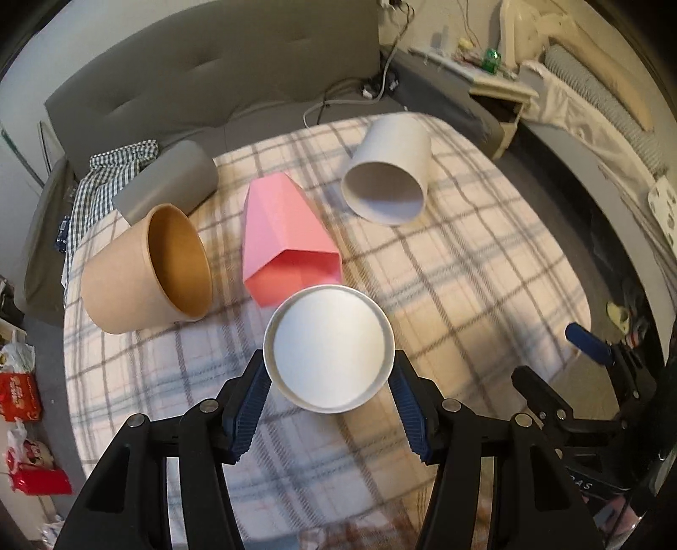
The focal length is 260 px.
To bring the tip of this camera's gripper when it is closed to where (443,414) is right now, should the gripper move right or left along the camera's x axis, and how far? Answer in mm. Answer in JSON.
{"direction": "right", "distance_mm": 36}

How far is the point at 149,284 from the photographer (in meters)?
0.128

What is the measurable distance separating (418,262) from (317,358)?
145 millimetres

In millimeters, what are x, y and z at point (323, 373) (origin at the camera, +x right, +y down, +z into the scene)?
(-2, 32, 96)

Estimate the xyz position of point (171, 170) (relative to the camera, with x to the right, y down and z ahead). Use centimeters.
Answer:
(-14.3, -10.8, 18.7)

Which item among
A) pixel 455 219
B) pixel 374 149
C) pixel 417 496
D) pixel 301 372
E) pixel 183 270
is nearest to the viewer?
pixel 301 372

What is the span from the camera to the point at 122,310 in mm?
136

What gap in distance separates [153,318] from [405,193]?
222 millimetres

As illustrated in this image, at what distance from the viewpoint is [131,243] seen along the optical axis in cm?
12.6

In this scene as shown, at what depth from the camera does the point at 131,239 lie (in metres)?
0.127

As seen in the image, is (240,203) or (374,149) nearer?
(374,149)

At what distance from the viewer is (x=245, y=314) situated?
19.3cm

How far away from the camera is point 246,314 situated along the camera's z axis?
7.61 inches

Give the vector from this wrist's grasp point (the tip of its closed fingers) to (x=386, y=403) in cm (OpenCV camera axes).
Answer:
(4.0, 4.3, 3.4)

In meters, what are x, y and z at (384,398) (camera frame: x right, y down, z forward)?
(0.038, 0.075, 0.166)

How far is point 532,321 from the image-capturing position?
0.600ft

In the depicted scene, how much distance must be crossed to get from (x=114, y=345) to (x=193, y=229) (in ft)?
0.448

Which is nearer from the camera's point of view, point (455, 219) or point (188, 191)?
point (188, 191)

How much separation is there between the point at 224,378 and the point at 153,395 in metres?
0.071

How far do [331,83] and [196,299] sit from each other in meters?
0.852

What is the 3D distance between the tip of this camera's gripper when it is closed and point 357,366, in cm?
3.6

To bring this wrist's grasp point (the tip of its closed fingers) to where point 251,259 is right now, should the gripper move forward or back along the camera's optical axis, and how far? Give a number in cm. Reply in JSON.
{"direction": "forward", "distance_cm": 2.0}

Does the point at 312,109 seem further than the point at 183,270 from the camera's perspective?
Yes

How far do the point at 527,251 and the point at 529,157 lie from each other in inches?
59.58

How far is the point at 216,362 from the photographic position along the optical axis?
0.177m

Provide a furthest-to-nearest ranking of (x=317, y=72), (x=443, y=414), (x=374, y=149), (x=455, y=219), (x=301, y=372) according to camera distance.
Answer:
(x=317, y=72) → (x=455, y=219) → (x=374, y=149) → (x=301, y=372) → (x=443, y=414)

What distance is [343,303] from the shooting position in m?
0.109
